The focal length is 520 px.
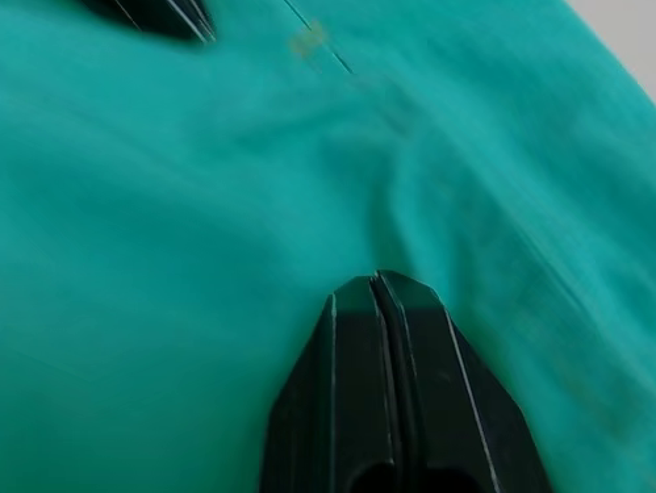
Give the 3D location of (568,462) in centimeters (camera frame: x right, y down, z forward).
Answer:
(3.5, 3.1, 7.4)

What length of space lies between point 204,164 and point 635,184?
0.290ft

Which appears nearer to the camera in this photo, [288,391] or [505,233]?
[288,391]

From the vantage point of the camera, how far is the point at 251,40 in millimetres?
125

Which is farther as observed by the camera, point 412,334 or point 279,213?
point 279,213

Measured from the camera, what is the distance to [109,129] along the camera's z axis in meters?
0.104

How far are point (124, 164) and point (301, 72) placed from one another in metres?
0.046

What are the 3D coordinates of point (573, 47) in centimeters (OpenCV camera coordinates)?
(5.9, -4.7, 11.9)

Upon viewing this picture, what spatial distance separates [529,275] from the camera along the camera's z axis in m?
0.092

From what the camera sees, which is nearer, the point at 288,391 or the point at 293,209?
the point at 288,391

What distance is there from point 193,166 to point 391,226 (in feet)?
0.135

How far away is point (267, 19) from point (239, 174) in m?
0.048

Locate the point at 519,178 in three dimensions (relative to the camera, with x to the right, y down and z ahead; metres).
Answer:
(0.040, -0.014, 0.105)

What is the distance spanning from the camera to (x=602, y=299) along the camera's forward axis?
0.091 metres

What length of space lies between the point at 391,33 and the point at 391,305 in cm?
8.0

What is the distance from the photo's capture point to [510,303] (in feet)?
0.293

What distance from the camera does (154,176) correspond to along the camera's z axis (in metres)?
0.100

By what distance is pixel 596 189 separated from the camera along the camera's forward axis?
10.5 centimetres

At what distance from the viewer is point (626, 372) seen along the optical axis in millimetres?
82

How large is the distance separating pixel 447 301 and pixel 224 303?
0.039 meters

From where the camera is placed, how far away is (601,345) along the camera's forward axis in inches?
3.33
